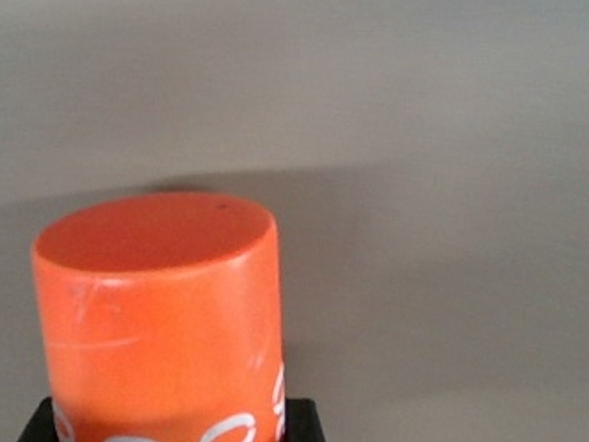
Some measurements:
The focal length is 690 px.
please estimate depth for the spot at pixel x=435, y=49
15.8 cm
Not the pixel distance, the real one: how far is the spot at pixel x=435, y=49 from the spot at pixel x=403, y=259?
5.2 cm
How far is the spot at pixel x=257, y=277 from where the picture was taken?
12.2 cm
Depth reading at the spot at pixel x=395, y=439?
19.4 cm
